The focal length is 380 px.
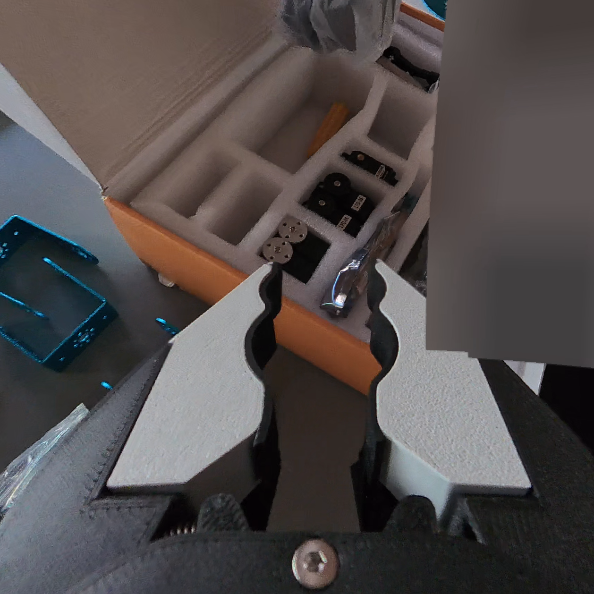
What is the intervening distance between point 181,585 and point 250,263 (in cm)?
20.8

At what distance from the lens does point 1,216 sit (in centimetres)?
32.6

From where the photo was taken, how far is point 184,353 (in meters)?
0.094

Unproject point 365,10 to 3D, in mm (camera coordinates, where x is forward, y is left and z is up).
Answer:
(243, -45, 184)

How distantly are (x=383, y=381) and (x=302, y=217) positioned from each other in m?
0.202

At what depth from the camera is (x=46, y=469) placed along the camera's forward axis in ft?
0.232

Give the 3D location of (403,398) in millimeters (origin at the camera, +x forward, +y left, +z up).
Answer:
(77, -22, -21)

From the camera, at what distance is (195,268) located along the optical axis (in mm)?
251

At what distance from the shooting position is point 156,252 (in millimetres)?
270

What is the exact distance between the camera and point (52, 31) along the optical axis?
251mm

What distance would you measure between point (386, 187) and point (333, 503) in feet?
0.761

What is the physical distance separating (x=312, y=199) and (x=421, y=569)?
0.838ft

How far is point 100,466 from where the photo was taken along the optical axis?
2.73 inches

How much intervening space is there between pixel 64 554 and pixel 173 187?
24.1 cm

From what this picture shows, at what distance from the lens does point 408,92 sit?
0.335 metres

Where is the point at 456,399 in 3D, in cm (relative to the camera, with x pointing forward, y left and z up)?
(7.6, -3.3, -2.1)

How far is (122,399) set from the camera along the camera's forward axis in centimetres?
8.3
